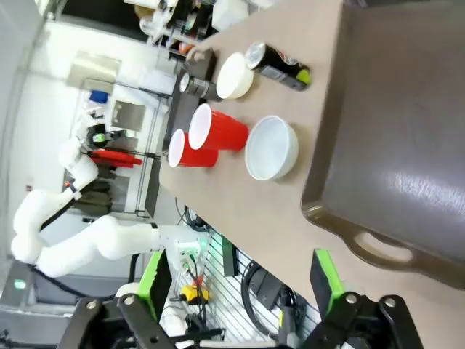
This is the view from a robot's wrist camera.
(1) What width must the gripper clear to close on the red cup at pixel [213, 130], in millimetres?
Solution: I'd put it at 78 mm.
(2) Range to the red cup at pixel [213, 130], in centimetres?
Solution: It's about 51.3 cm away.
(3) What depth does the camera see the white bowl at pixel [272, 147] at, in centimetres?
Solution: Somewhere near 47.4 cm.
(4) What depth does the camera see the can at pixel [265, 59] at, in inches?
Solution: Estimated at 14.9 in.
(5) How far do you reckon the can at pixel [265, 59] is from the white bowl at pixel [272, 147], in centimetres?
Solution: Approximately 16.0 cm.
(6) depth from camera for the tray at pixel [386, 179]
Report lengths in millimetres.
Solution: Around 297 mm.
